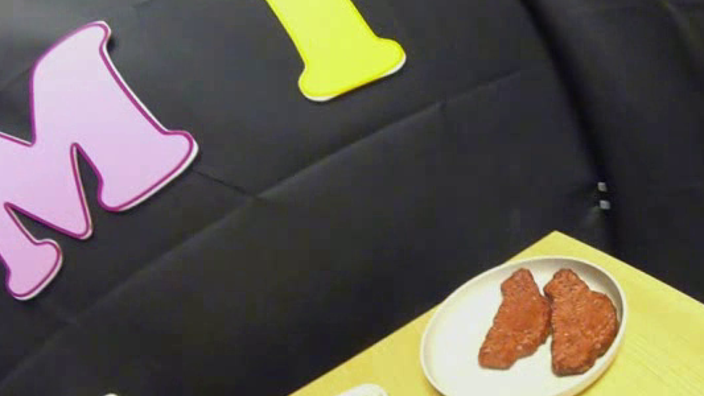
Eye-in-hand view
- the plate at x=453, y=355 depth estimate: 36.8 cm
